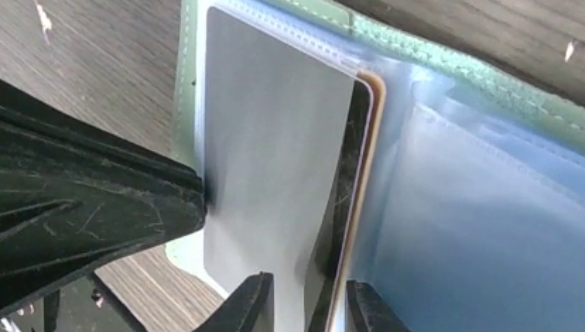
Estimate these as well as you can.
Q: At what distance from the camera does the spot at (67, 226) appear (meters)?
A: That's 0.162m.
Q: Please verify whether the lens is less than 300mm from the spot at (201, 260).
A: yes
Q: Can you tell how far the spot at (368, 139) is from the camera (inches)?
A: The spot at (368, 139) sits about 5.2in away.
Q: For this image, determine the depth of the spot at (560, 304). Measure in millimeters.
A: Depth: 111mm.
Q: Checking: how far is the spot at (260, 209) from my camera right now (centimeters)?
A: About 16.4cm.
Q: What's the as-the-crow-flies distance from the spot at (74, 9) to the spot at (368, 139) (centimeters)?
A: That's roughly 13.6cm.
